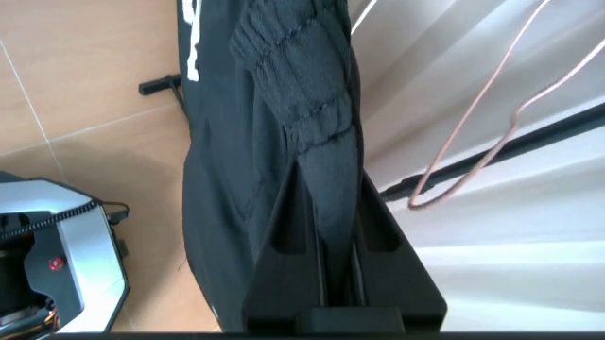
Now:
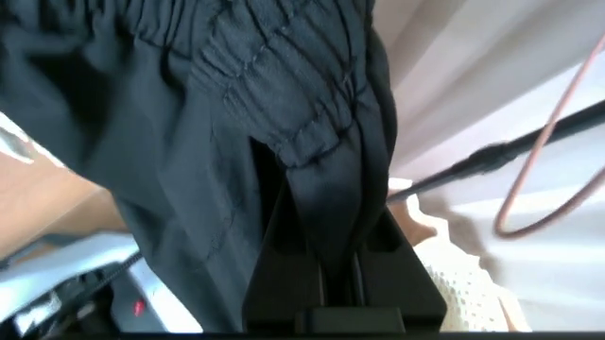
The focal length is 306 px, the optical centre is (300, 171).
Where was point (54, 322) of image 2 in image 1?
out of view
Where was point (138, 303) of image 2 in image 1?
[56, 261]
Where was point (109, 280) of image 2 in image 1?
[33, 228]
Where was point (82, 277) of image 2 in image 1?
[3, 219]
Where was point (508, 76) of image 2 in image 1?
[450, 135]
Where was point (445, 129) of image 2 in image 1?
[394, 172]
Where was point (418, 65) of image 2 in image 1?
[383, 109]
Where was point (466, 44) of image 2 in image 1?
[423, 101]
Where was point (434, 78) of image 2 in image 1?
[393, 124]
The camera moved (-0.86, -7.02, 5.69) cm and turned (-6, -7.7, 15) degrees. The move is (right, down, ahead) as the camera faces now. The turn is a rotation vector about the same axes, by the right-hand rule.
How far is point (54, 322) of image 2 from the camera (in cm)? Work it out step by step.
Match in image 1: out of view, so can't triangulate
Estimated depth ≈ 75.3 cm
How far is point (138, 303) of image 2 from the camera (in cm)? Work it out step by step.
Match in image 1: (56, 261)
Lens distortion: small
With the camera's turn undone = (56, 261) rotated by (6, 7.7, -15) degrees = (146, 269)
Shift in y = 269 - 303 = -34 px
Pixels from centre = 269 - 171 = 98 px
Depth = (focal length × move down - pixels from centre × move ahead) / shift = (306 × (-7.02) - 98 × 5.69) / (-34) = (-2148.12 - 557.62) / (-34) = -2705.74 / (-34) = 79.6 cm
